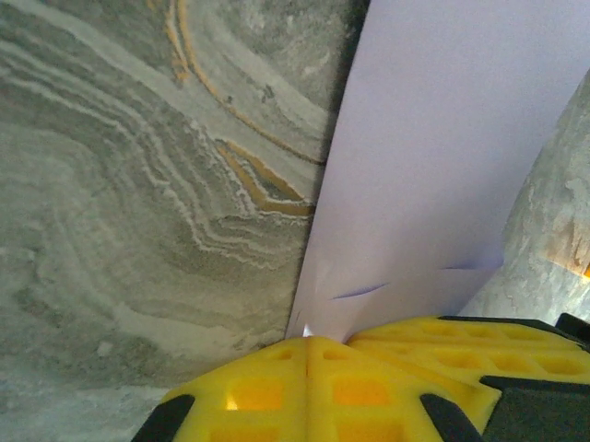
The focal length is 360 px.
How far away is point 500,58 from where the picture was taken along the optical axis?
9.0cm

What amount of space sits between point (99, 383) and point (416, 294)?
3.49 inches

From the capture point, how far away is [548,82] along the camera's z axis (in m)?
0.110

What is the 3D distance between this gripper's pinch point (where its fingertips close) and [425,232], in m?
0.048

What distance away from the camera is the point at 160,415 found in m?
0.057

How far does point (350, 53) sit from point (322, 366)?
0.060 metres

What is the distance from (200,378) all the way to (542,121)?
0.128 m

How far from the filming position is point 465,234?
11.7 centimetres

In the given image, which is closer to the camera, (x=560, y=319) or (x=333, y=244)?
(x=333, y=244)

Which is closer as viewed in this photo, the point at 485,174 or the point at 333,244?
the point at 333,244

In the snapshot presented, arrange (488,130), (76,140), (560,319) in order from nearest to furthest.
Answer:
(76,140) → (488,130) → (560,319)

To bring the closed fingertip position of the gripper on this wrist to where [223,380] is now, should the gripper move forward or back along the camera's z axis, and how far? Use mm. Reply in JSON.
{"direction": "back", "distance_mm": 25}

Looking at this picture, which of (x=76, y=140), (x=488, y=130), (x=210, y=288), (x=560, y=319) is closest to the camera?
(x=76, y=140)

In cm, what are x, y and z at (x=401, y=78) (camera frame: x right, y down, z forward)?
(2.1, -2.9, 7.3)

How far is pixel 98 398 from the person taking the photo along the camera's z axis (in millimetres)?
63

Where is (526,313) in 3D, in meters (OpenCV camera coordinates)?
(0.136, 0.055, 0.215)

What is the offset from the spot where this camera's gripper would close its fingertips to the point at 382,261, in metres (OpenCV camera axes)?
(0.021, -0.025, 0.003)

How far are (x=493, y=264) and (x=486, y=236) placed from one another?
0.77 inches

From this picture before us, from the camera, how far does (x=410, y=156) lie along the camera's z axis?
0.085 meters

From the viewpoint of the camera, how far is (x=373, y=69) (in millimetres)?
68

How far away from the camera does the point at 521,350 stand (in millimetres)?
94

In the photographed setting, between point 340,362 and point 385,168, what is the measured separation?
0.141ft

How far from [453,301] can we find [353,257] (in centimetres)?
6.3

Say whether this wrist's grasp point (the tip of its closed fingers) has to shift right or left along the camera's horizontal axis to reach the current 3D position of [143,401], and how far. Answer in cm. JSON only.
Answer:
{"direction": "left", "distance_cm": 3.2}

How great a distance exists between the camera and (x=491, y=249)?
133 millimetres

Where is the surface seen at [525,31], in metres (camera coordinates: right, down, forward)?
(0.058, -0.049, 0.092)
